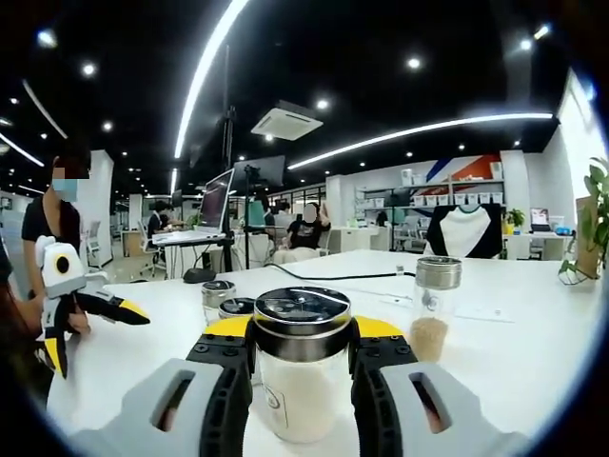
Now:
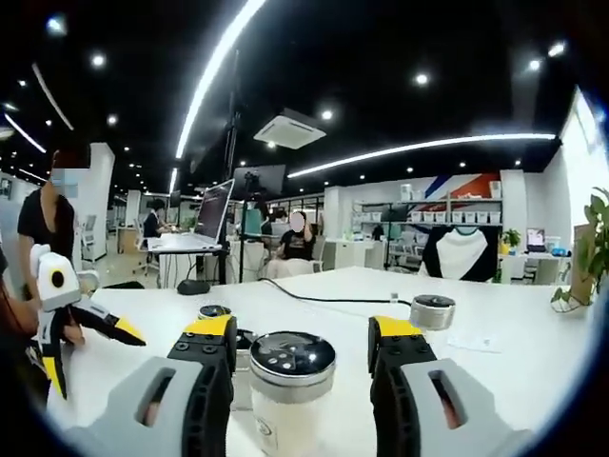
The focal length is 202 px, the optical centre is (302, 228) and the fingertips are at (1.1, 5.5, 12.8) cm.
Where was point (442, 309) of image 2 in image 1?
[448, 266]
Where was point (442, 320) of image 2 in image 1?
[449, 278]
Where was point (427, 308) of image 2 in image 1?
[434, 266]
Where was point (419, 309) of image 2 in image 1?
[425, 269]
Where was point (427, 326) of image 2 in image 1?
[435, 285]
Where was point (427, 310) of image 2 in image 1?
[434, 268]
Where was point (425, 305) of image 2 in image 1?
[431, 262]
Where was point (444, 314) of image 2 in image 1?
[452, 271]
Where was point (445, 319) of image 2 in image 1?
[453, 277]
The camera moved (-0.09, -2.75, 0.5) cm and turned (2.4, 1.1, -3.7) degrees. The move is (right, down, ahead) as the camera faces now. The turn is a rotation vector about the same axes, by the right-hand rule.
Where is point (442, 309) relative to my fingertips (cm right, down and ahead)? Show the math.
Match in image 1: (448, 266)
Lens distortion: too large to triangulate
Depth: about 15.4 cm
Right of the camera: about 14.0 cm
Down from the camera: about 8.0 cm
From the fingertips = (right, down, depth) - fingertips = (14.0, 8.0, 15.4) - (1.1, 5.5, 12.8) = (12.9, 2.5, 2.6) cm
Between the fingers? no
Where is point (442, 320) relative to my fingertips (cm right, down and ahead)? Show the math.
Match in image 1: (449, 278)
Lens distortion: too large to triangulate
Depth: about 15.1 cm
Right of the camera: about 14.0 cm
Down from the camera: about 9.2 cm
From the fingertips = (right, down, depth) - fingertips = (14.0, 9.2, 15.1) - (1.1, 5.5, 12.8) = (12.9, 3.7, 2.3) cm
Between the fingers? no
